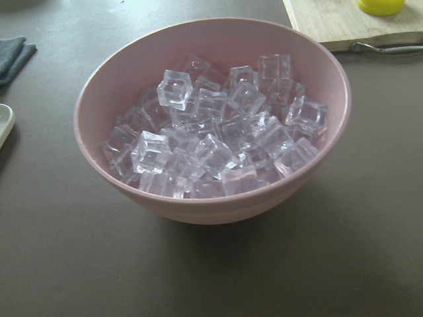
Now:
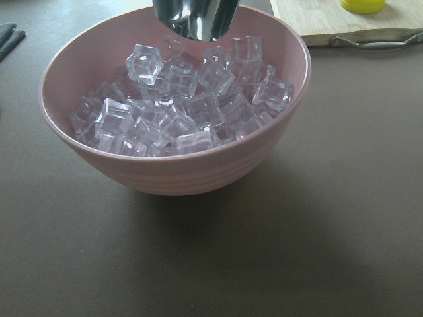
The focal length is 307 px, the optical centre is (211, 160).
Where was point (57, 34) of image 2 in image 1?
[69, 47]
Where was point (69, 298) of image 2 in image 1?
out of view
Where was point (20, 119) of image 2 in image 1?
[42, 141]
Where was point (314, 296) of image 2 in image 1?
out of view
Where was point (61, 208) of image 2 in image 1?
[94, 235]
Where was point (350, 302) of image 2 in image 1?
out of view
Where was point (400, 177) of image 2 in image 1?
out of view
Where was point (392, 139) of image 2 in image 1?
out of view
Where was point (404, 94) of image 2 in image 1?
out of view
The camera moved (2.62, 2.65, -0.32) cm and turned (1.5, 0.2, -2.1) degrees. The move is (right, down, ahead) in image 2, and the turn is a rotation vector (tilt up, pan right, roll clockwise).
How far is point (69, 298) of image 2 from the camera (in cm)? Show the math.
Match in image 1: out of view, so can't triangulate
Depth: about 22.1 cm
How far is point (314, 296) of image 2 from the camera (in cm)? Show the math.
Match in image 1: out of view, so can't triangulate
Depth: about 21.1 cm
